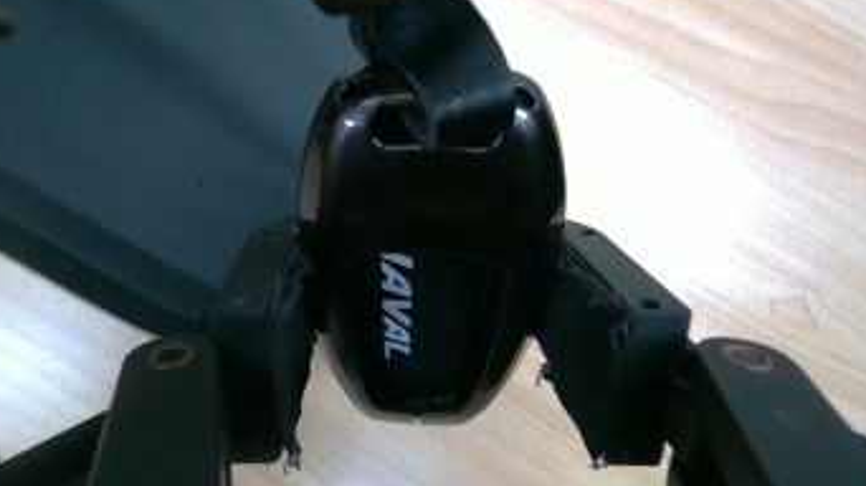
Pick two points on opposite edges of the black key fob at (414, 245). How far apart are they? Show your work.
Physical span ~ 4.0 cm
Edge pixels: (300, 239), (548, 253)
Apparent span = sqrt((548 - 300)**2 + (253 - 239)**2) = 248 px
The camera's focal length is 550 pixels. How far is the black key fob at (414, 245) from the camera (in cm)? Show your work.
Distance = focal length * physical span / apparent span = 550 * 4.0 / 248 = 8.9 cm
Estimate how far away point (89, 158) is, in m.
0.214
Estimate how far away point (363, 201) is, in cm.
8.4
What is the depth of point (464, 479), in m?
0.222
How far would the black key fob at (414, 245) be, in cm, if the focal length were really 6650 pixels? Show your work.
Distance = focal length * physical span / apparent span = 6650 * 4.0 / 248 = 107.3 cm
